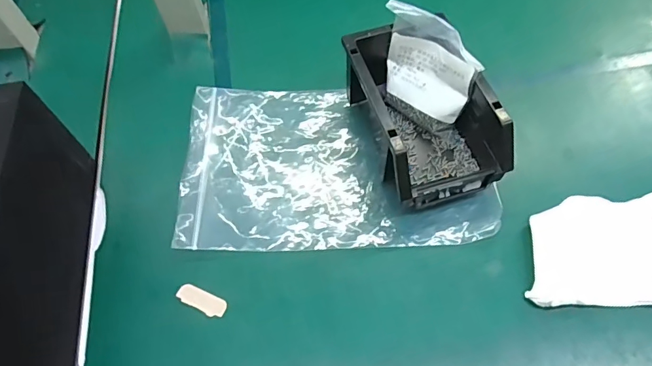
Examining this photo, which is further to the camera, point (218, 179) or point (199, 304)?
point (218, 179)

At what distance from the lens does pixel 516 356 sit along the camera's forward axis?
13.36 inches

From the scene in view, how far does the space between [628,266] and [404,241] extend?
0.17 metres

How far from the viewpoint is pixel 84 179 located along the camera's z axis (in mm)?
408

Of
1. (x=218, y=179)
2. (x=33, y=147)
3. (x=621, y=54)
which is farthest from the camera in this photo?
(x=621, y=54)

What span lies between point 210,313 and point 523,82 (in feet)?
1.23

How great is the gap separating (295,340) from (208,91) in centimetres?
25.9

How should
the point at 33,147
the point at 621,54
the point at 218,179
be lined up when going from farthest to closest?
the point at 621,54 > the point at 218,179 > the point at 33,147

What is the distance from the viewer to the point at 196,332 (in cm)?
35.2

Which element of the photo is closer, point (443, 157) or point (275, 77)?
point (443, 157)

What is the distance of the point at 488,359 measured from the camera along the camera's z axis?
33.8 cm

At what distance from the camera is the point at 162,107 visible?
18.14 inches

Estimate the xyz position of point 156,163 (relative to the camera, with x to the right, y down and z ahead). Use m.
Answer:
(-0.160, -0.019, 0.429)

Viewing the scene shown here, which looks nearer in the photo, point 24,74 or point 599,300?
point 599,300

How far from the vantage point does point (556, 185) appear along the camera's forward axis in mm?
409

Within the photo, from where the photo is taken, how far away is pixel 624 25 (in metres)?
0.52

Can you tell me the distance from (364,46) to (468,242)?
212mm

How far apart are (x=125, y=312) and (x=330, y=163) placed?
0.21 m

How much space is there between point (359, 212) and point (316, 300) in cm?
8.6

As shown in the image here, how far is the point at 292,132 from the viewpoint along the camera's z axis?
0.45 m

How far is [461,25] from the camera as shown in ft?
1.71

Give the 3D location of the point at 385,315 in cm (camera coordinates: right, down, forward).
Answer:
(4.7, 10.3, 35.4)

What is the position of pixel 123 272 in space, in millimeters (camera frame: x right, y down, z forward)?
(-165, 73, 370)
